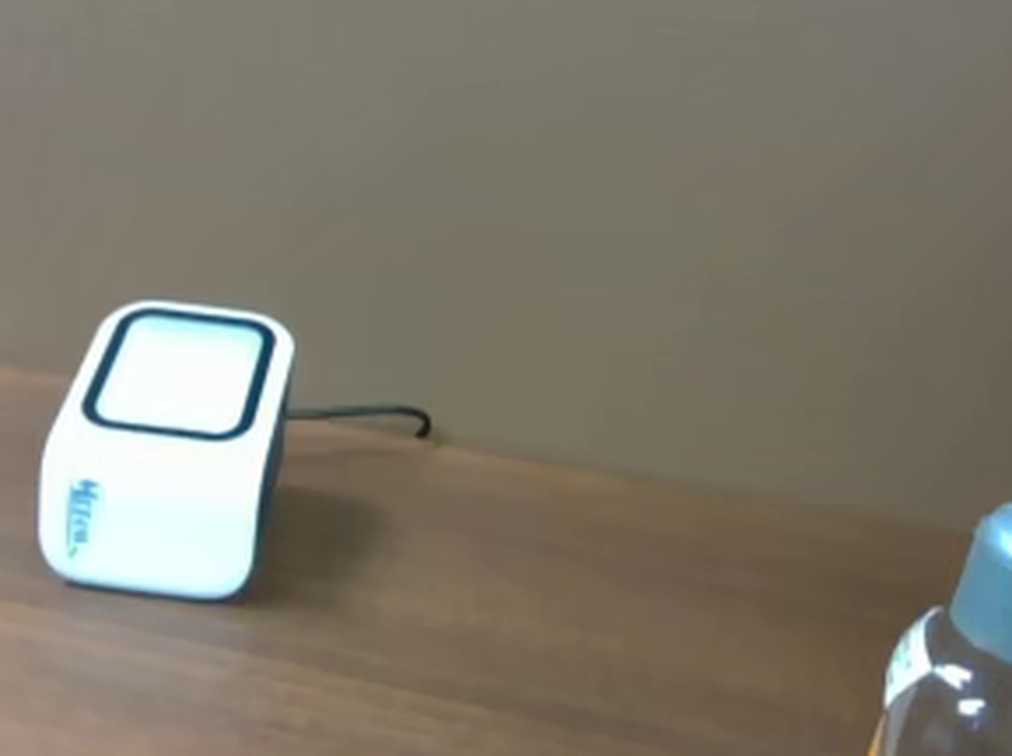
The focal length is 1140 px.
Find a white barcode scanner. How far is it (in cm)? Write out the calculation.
Location: (166, 439)
Opposite edges: (50, 433), (275, 463)
Apparent size = √((275 - 50)² + (463 - 433)²) = 227 px
Physical size ≈ 9.3 cm
Depth = focal length · physical size / apparent size = 1140 · 9.3 / 227 = 46.7 cm
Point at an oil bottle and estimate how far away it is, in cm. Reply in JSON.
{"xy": [996, 715], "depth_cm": 23.5}
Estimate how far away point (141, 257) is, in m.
0.638
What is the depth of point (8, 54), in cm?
60.5
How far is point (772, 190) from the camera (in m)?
0.561
